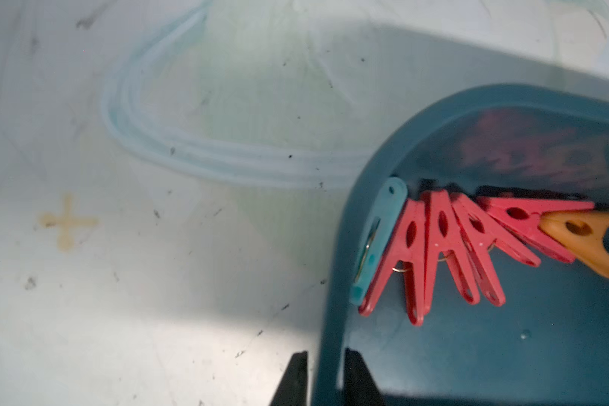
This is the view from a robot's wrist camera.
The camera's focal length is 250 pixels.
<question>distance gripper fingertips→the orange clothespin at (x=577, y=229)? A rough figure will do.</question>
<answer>About 138 millimetres straight-line.</answer>
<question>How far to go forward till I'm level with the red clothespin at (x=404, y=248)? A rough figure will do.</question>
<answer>35 millimetres more.</answer>
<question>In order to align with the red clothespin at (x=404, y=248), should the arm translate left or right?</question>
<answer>Right.</answer>
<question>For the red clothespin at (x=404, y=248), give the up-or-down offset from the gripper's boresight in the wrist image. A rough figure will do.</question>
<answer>About 19 millimetres up.</answer>
